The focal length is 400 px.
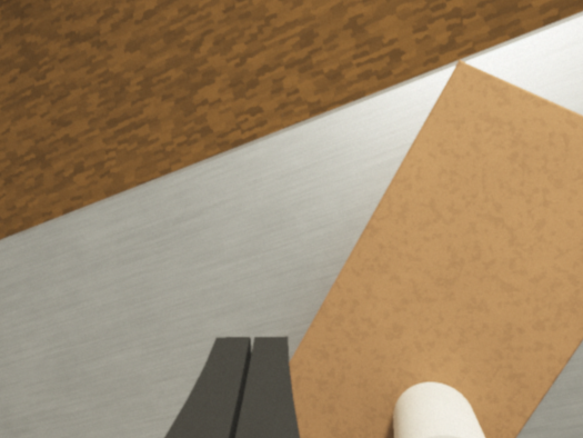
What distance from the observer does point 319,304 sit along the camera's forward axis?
0.497ft

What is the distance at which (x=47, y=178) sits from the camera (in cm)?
121.1

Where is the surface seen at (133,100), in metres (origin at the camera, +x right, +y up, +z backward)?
(-0.446, 0.333, -1.141)

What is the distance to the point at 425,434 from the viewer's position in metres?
0.088

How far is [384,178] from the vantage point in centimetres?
14.5

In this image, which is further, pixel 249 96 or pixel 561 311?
pixel 249 96

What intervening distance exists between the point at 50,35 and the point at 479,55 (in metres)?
1.398

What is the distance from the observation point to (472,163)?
10.9 cm

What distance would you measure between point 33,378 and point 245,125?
3.095 feet

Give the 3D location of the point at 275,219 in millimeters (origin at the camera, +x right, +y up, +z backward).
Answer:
(-6, 0, -155)

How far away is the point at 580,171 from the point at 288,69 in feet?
3.318

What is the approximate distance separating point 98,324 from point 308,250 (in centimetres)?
9.9

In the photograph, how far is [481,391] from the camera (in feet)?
0.360

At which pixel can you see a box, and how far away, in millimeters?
(470, 276), 110 millimeters

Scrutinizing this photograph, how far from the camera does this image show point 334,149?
0.149 m

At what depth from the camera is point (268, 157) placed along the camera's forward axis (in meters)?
0.155

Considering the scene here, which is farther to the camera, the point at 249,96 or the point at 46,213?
the point at 46,213
